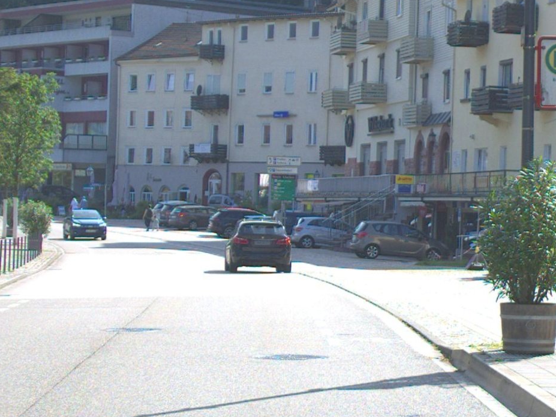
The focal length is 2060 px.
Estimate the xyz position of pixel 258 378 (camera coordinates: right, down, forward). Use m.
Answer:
(-0.19, 1.58, 19.20)

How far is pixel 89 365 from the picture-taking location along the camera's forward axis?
2105cm

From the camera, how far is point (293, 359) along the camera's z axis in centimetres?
2180

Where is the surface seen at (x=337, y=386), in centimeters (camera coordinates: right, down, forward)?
(54, 159, 1847)

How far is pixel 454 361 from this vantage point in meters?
21.8

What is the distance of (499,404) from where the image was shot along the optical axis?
662 inches

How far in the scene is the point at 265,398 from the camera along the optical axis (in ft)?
57.1

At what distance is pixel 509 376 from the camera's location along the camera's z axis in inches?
727

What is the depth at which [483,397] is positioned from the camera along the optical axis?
17.4m

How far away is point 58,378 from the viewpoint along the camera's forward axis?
19.3 metres

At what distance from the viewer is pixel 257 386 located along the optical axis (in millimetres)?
18599
